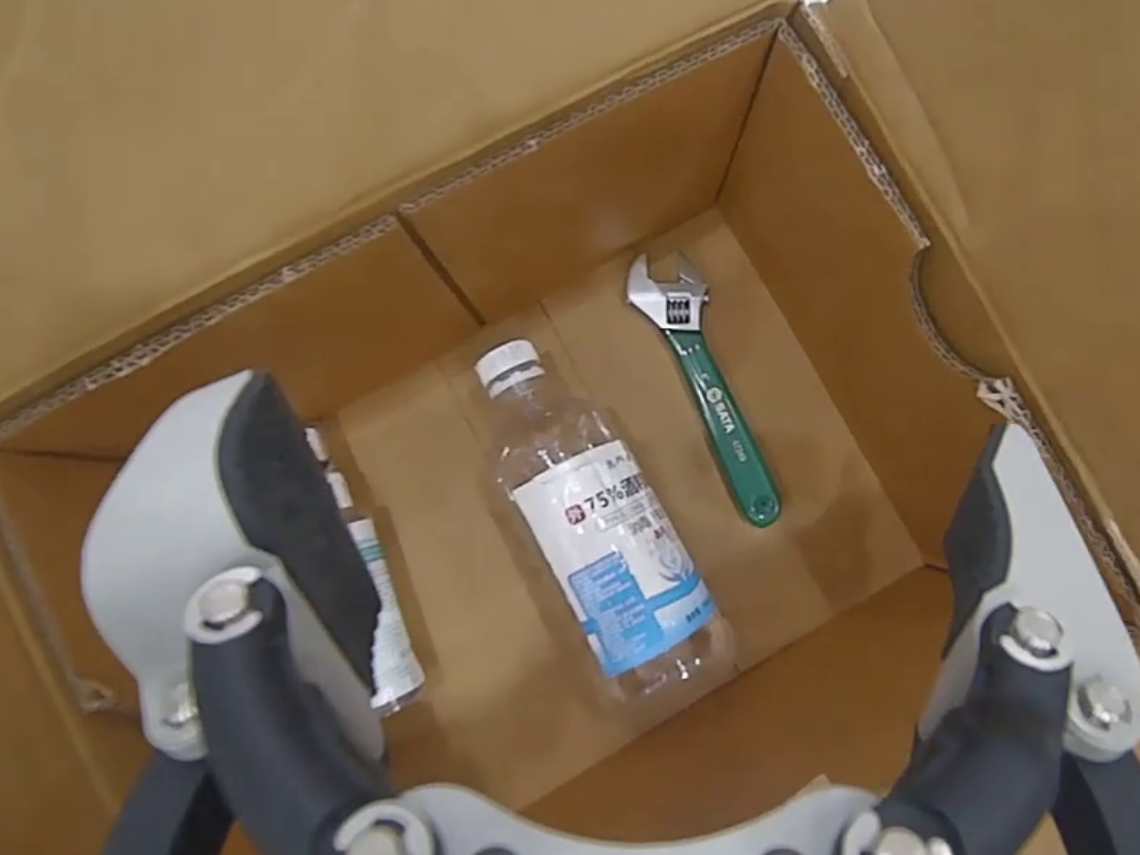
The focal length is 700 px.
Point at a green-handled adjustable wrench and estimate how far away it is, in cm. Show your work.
Location: (674, 307)
Edges: (663, 284), (780, 509)
Size in pixels = sqrt((780 - 663)^2 + (509 - 284)^2) = 254 px
Physical size: about 10.9 cm
Depth = focal length * physical size / size in pixels = 700 * 10.9 / 254 = 30.0 cm
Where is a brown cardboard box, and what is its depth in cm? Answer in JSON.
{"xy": [307, 168], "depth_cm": 17.0}
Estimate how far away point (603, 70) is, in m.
0.187
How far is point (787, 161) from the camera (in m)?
0.253
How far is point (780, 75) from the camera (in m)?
0.224
